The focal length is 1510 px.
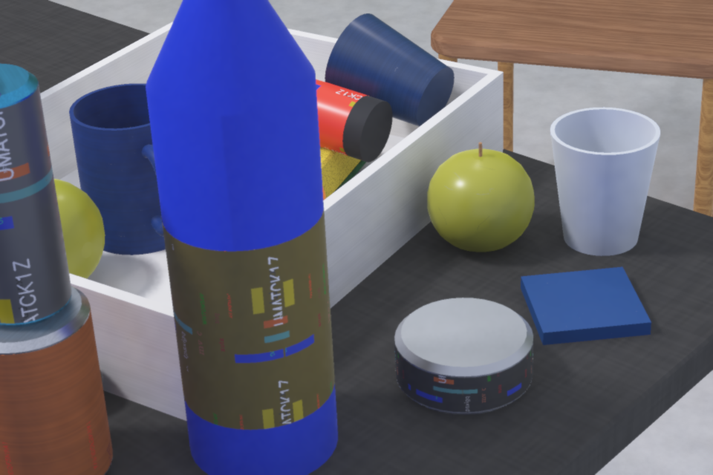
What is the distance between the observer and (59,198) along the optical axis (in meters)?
1.007

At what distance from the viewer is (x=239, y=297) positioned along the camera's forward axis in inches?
31.33

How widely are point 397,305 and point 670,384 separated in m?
0.190

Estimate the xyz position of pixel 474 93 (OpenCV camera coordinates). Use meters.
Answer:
(0.089, -0.108, 1.132)

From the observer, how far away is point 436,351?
90.7 cm

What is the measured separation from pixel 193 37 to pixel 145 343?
0.758 feet

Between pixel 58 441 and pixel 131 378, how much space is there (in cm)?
10.3

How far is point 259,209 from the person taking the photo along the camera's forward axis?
2.533ft

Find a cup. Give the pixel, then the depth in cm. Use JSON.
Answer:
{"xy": [390, 70], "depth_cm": 112.3}

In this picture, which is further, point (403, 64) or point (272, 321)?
point (403, 64)

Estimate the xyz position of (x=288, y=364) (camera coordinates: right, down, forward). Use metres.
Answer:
(-0.037, 0.069, 0.824)

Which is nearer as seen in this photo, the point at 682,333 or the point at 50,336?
the point at 50,336

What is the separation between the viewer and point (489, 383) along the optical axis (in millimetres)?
895

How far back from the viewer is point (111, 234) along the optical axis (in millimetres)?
1083

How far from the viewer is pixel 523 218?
104.9 cm

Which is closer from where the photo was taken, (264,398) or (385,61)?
(264,398)

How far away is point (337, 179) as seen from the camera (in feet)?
3.757

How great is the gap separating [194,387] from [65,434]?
7.5 cm
